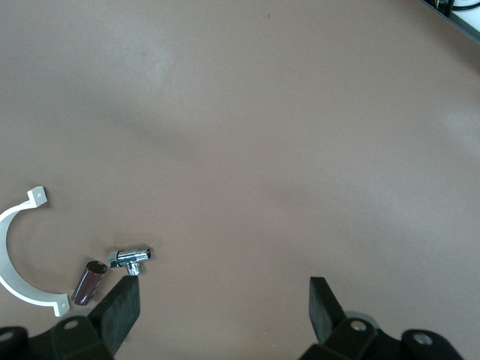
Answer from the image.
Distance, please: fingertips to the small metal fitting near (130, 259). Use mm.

The fingertips are 305 millimetres from the small metal fitting near (130, 259).

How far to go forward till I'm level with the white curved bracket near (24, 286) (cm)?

Around 27.4 centimetres forward.

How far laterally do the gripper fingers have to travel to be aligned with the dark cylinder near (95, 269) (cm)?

20.8 centimetres to the left.

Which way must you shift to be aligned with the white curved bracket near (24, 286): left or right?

Should be left.

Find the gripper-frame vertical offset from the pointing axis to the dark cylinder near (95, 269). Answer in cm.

The TCP, moving up or down in gripper coordinates to center on the dark cylinder near (95, 269), needs to go 8.9 centimetres down.

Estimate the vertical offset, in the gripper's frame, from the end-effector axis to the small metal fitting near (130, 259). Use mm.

The gripper's vertical error to the small metal fitting near (130, 259), expressed in its own frame, is 71 millimetres down.

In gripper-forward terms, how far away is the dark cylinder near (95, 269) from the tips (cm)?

Roughly 25.8 centimetres ahead of the tips.

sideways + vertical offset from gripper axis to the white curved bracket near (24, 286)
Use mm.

To line the gripper up with the white curved bracket near (24, 286) in its own frame, it should move 329 millimetres to the left and 124 millimetres down.

